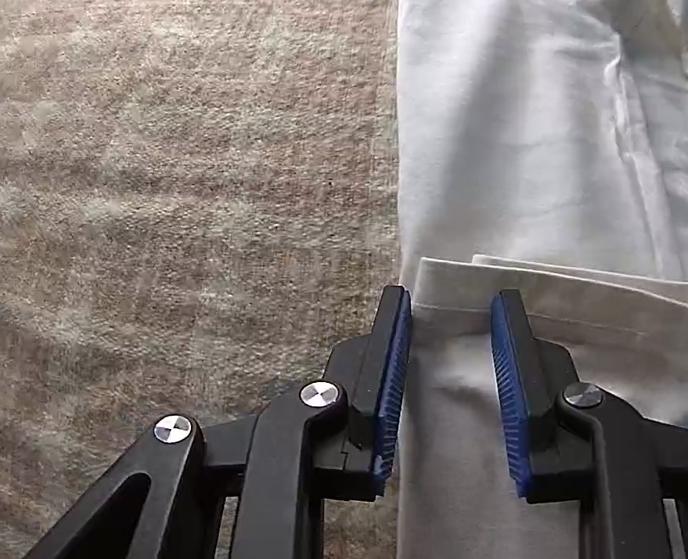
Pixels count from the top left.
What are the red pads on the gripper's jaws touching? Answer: The pads are blue, not red; they're around the pale cloth.
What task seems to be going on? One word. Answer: Folding
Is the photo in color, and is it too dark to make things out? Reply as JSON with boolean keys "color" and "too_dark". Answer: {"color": true, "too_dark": false}
At what distance from the camera does the spot at (x=572, y=125) appear? Round it. Write numbers in words. Answer: fifteen centimetres
In the actual world, the spot at (x=572, y=125) is how far from the spot at (x=640, y=123)? Round it. Write numbers in words. Answer: three centimetres
